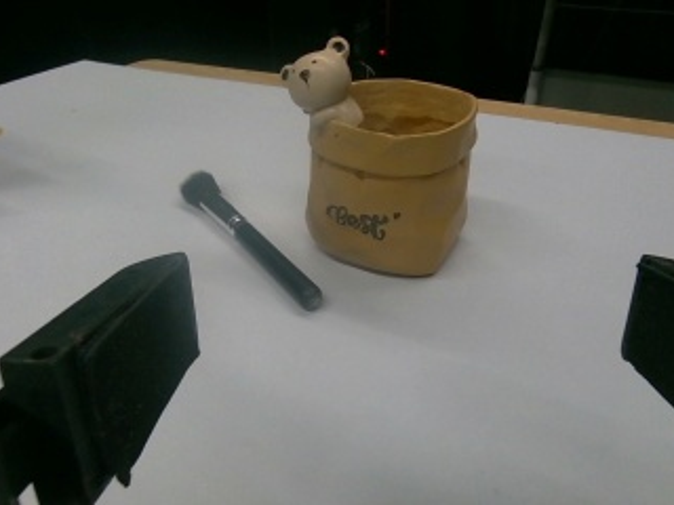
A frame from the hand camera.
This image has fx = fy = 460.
Hey, which is nearer the camera, pixel (95, 106) or pixel (582, 144)?
Answer: Pixel (582, 144).
Is pixel (533, 95) less than 700mm from the camera? Return a boolean.
Answer: False
What depth would a depth sensor at the camera report for pixel (359, 270)?
Answer: 238mm.
I'd like to know the distance between pixel (95, 106) and pixel (251, 78).
Answer: 190mm.
Let me know the depth of pixel (236, 49).
Answer: 1520mm.
Camera-to-pixel (125, 99) range?
Answer: 485mm.
how about pixel (251, 78), is it farther than 880mm from the camera
Return a boolean.
Answer: False
Report the point-to-point distance between pixel (236, 49) and pixel (533, 95).
Answer: 1005mm.
